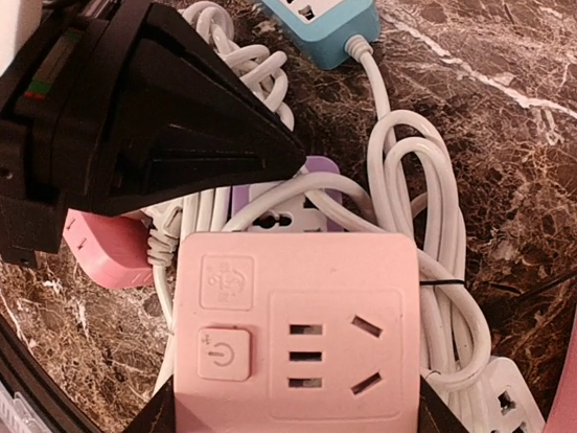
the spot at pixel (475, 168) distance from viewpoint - 7 in.
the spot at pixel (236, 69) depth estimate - 7 in.
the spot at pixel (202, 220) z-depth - 7 in.
